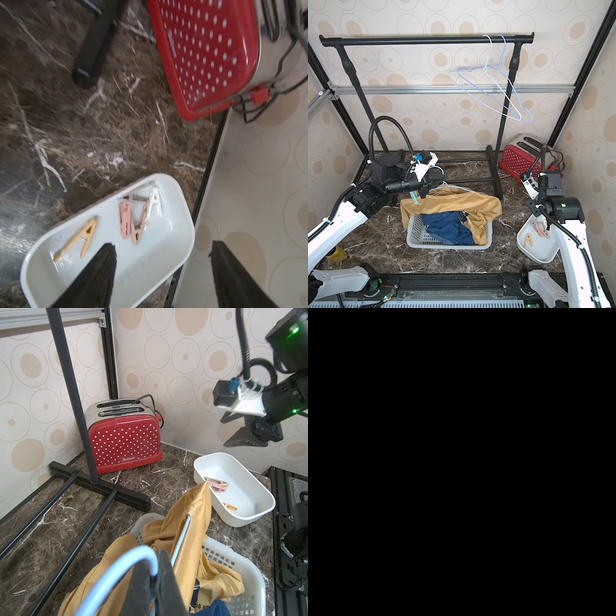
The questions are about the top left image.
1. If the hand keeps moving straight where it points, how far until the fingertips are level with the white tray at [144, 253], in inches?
6.2 inches
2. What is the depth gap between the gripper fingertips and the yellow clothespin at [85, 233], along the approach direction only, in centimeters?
13.3 centimeters
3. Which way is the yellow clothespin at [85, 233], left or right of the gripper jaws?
left
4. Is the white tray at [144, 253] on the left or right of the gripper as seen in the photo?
left
